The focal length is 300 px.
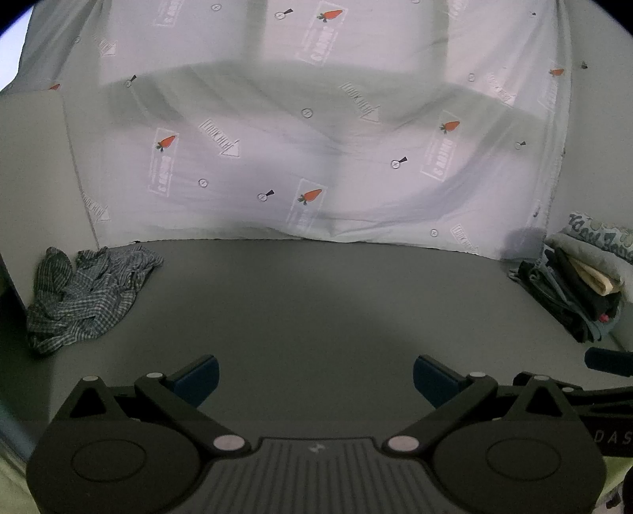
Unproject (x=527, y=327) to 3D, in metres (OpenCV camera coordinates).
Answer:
(0.520, 0.102, 0.581)

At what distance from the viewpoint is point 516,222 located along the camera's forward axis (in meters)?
0.85

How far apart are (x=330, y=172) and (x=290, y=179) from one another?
11.4 centimetres

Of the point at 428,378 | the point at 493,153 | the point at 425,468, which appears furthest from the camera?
the point at 493,153

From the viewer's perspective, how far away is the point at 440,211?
0.86 metres

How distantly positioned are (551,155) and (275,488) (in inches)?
46.91

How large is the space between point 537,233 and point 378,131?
0.70m

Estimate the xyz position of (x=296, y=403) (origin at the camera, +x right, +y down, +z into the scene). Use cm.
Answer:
(-2.6, 17.2, 41.1)

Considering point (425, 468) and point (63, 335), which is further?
point (63, 335)

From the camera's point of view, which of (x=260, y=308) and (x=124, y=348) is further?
(x=260, y=308)

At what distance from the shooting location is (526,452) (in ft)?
0.15

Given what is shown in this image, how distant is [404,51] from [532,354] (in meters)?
0.83

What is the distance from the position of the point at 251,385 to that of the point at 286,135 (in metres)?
0.63

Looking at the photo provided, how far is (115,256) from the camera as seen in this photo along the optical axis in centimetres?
72.6

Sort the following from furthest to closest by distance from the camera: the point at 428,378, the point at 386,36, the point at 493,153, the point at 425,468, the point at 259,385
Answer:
the point at 493,153, the point at 386,36, the point at 259,385, the point at 428,378, the point at 425,468

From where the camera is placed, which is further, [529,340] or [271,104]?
[271,104]

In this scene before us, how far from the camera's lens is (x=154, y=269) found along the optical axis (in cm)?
70.6

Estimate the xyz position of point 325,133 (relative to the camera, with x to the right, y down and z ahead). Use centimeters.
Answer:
(3.2, -41.3, 72.6)

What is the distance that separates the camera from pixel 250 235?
0.88 meters

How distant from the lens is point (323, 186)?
812 millimetres

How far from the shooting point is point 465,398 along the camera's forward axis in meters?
0.08

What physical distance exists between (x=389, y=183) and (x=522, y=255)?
0.59 meters

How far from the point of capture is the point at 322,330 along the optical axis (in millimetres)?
556
